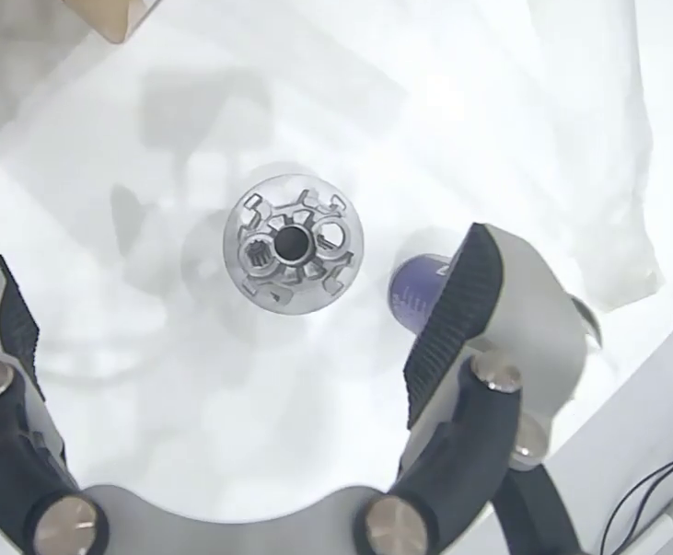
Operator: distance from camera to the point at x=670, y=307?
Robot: 11.9 in.
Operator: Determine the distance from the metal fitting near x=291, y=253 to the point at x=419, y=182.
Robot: 4.0 in.
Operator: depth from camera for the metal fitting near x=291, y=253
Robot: 7.3 in.
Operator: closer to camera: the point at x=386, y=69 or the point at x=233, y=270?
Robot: The point at x=233, y=270.
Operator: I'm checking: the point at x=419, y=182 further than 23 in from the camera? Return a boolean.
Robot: False
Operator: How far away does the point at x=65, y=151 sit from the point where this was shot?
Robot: 8.1 in.
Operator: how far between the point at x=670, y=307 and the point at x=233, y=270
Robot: 10.6 in.
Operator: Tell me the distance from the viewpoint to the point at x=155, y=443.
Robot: 9.8 in.
